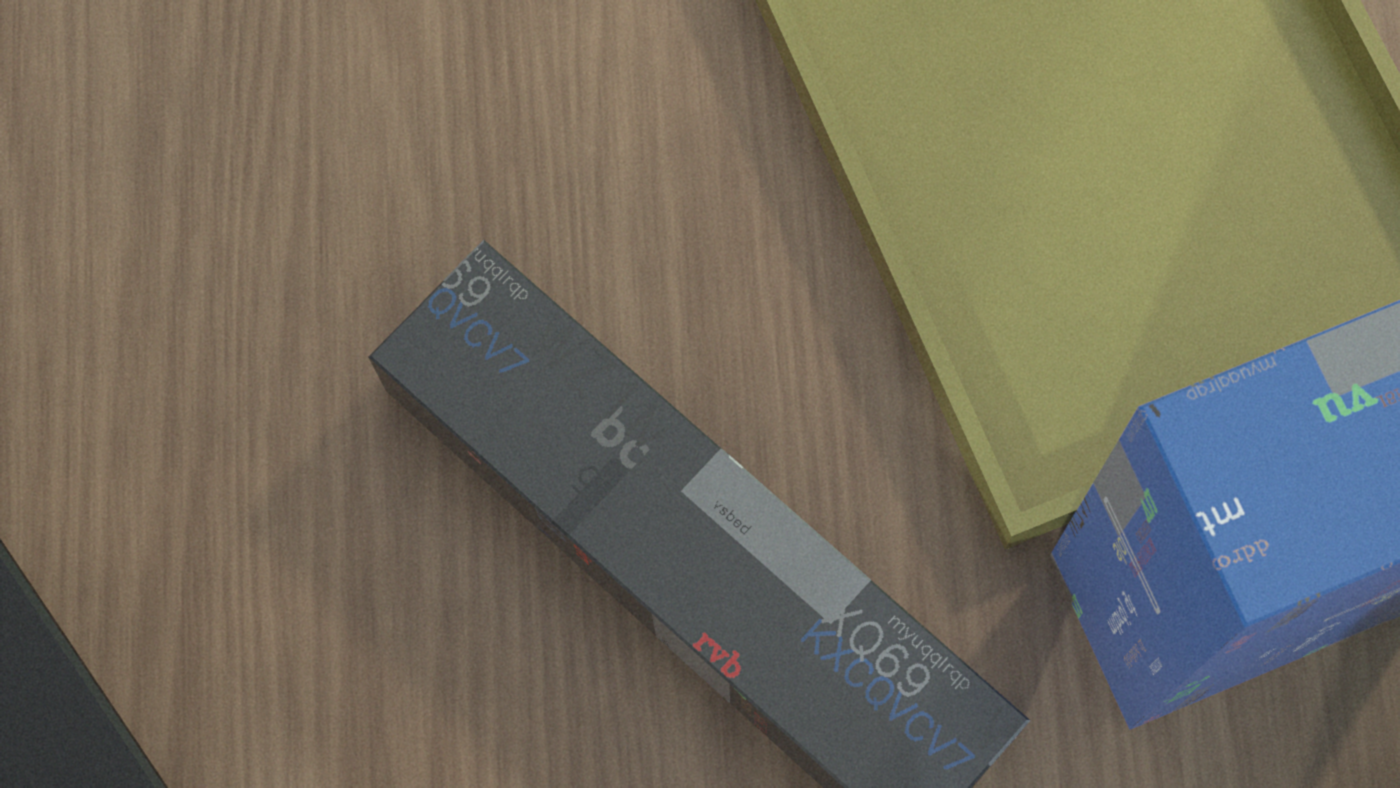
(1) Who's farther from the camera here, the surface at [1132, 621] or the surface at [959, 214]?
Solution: the surface at [959, 214]
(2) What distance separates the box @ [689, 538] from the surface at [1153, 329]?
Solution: 15.9 centimetres
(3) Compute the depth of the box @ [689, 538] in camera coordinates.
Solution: 66.5 centimetres
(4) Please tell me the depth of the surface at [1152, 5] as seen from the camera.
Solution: 74.3 centimetres
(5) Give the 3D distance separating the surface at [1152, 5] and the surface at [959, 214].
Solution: 9.2 centimetres
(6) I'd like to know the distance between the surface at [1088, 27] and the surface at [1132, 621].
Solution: 20.7 centimetres
